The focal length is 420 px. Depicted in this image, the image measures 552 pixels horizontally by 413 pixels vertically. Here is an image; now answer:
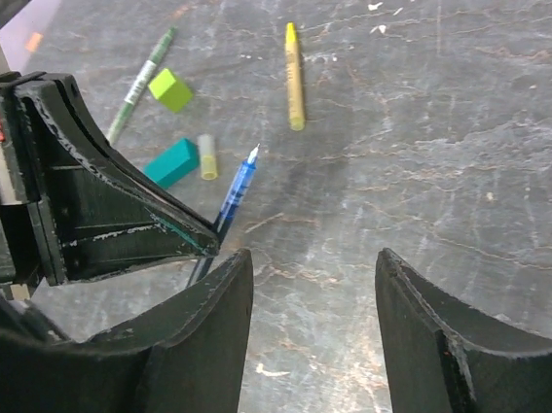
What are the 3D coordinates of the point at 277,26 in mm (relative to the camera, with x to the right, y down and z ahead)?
(3, -160, 374)

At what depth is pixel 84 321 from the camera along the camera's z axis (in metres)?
0.38

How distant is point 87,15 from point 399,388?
0.61 m

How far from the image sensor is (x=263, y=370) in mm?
275

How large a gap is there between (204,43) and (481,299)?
0.34 metres

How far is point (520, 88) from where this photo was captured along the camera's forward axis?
244mm

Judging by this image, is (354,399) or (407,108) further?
(407,108)

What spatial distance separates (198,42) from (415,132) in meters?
0.26

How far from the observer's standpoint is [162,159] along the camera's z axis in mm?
376

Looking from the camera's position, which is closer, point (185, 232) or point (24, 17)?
point (185, 232)

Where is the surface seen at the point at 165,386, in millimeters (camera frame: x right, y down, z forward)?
(-16, 27, 65)

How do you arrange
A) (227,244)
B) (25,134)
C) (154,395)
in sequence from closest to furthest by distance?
(154,395)
(25,134)
(227,244)

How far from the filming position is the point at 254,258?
1.007 ft

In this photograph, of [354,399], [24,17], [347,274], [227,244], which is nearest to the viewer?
[354,399]

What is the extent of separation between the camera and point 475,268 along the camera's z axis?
226 millimetres

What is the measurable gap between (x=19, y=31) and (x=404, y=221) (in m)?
0.68

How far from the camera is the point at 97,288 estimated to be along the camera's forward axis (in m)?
0.39

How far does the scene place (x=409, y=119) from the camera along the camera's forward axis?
277 mm

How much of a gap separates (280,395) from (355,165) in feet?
0.52

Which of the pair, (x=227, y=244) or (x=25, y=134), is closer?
(x=25, y=134)

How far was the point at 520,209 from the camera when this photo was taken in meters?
0.22

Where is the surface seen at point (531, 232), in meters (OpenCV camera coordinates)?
(0.140, 0.014, 0.216)
